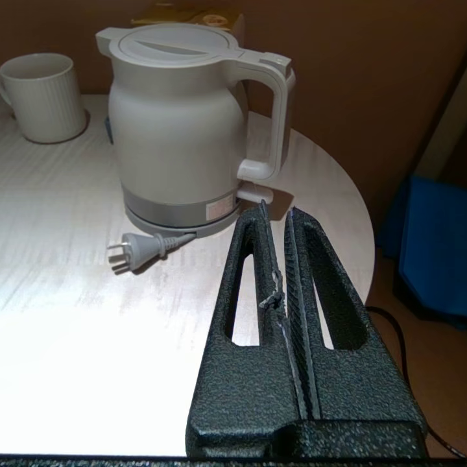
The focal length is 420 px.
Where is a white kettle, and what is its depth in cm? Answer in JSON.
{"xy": [182, 65], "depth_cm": 33.3}
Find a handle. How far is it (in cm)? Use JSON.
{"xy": [260, 67], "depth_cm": 34.6}
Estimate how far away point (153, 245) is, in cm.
40.9
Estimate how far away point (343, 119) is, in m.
0.764
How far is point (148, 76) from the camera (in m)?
0.342
